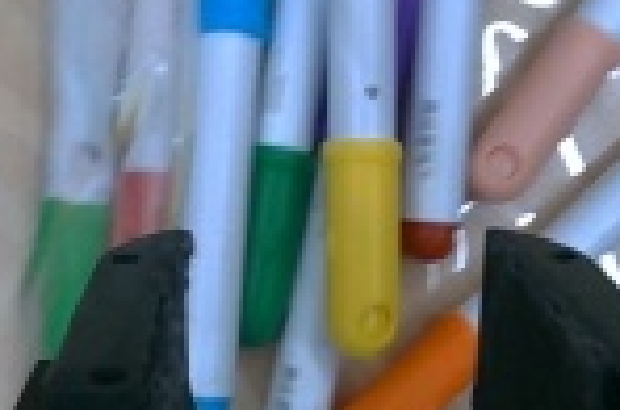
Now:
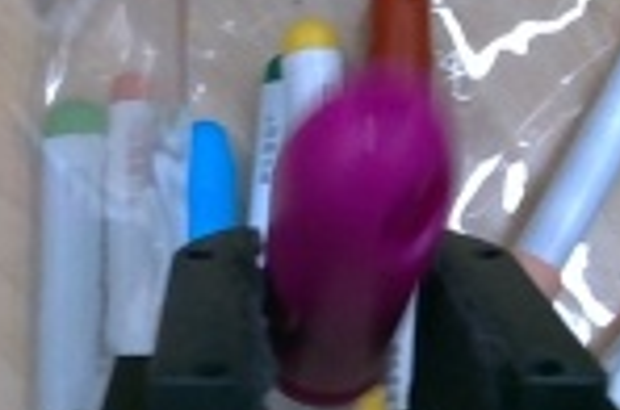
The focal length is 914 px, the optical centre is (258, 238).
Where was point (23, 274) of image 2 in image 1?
[35, 1]
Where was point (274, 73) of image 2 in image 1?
out of view
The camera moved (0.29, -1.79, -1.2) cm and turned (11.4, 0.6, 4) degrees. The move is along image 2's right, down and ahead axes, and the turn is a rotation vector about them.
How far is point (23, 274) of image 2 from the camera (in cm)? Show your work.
In image 1: (35, 1)
Lens distortion: small
With the camera's turn undone = (35, 1) rotated by (-11.4, -0.6, -4) degrees = (22, 203)
Parallax in y = 203 - 274 = -71 px
Pixels from centre = 203 - 238 = -35 px
Depth = (focal length × move down - pixels from centre × move ahead) / parallax = (914 × (-1.79) - (-35) × (-1.2)) / (-71) = (-1636.06 - 42) / (-71) = -1678.06 / (-71) = 23.6 cm
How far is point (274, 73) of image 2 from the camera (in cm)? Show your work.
In image 1: out of view, so can't triangulate
Depth ≈ 24.1 cm
